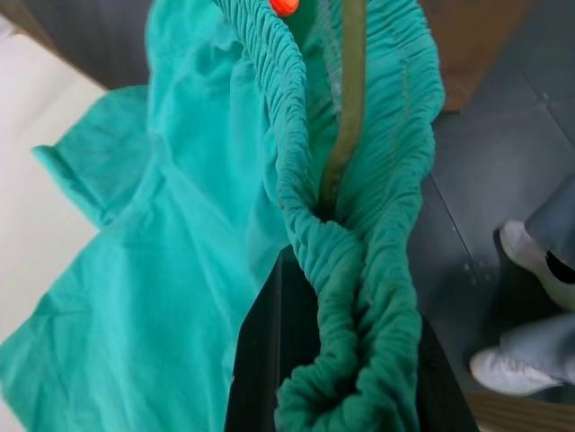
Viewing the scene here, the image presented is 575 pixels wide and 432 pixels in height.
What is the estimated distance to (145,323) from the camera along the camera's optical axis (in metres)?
0.203

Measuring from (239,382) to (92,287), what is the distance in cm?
20.2

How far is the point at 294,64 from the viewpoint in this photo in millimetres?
100

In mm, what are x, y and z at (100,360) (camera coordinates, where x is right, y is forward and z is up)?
(-110, 209, -86)

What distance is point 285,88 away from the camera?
0.328 feet

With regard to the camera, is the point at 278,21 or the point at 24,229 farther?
the point at 24,229

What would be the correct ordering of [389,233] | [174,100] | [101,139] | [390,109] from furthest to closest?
[101,139]
[174,100]
[390,109]
[389,233]

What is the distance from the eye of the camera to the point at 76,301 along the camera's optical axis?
8.93 inches

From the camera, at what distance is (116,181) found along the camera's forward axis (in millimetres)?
252

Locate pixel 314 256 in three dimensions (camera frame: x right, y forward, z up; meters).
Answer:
(0.006, 0.069, -0.008)

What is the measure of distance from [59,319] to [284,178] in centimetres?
21.6

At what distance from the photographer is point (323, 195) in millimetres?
85

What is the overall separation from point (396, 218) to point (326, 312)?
0.022 m

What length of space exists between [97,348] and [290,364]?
199mm

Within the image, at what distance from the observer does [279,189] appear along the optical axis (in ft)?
0.265

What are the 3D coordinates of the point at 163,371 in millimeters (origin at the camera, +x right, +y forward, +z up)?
(-67, 195, -86)

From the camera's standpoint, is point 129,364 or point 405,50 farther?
point 129,364

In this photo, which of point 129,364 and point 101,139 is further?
point 101,139

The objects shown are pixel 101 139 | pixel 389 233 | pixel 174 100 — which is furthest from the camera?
pixel 101 139

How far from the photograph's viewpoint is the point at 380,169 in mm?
83

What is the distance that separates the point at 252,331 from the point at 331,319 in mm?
15

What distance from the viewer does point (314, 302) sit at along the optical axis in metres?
0.067
